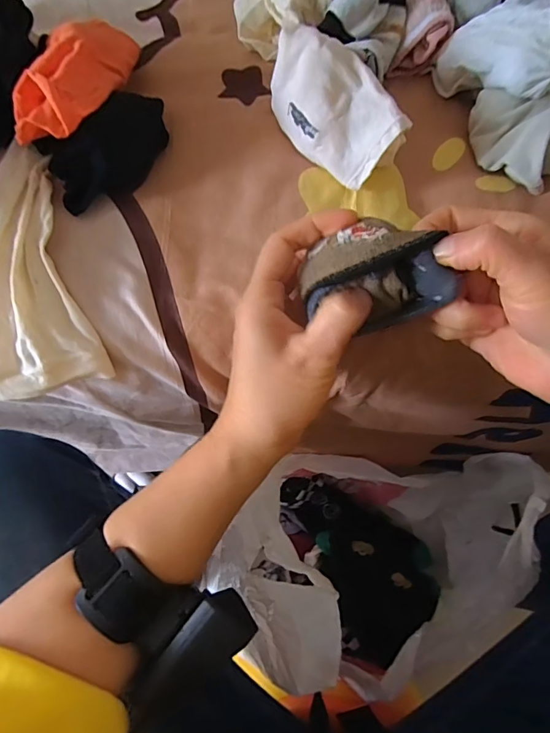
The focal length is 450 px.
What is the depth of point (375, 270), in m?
0.21
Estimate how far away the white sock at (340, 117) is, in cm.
30.3
